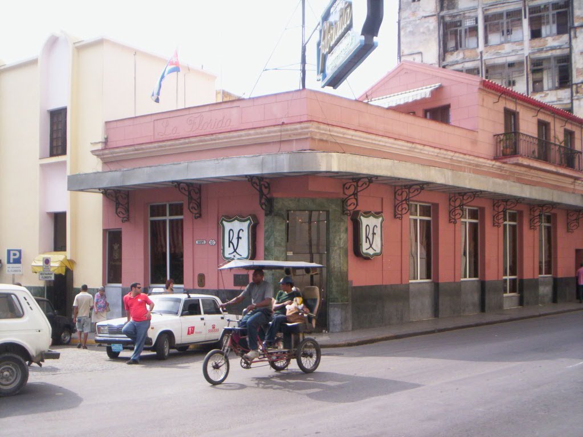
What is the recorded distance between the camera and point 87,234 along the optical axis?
2189 cm

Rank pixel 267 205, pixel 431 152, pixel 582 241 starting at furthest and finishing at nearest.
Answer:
pixel 582 241 > pixel 431 152 > pixel 267 205

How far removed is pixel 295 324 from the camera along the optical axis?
11055 mm

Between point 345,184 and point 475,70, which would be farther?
point 475,70

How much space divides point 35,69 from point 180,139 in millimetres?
8562

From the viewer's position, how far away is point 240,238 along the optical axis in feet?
59.0

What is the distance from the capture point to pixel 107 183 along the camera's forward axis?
19.1 m

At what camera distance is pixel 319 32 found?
17.4m

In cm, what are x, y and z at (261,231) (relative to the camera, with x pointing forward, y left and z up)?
(1770, 82, -36)

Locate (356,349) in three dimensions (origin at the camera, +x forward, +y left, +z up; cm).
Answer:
(1514, -150, -304)

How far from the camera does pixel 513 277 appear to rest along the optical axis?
1045 inches

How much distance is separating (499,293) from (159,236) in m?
13.1

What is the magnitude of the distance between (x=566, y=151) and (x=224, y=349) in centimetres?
2290

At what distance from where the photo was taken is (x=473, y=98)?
76.4 feet

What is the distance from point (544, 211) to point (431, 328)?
1196cm

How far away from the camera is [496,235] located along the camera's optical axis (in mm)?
24906

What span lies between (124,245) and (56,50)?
8.03m

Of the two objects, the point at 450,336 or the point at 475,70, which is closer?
the point at 450,336

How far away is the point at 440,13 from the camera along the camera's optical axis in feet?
152

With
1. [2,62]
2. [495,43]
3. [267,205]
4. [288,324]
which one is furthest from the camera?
[495,43]

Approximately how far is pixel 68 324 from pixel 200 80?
11.7 m

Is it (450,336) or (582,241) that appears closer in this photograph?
(450,336)

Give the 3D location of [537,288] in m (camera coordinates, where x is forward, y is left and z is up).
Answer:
(27.55, -10.38, -2.96)
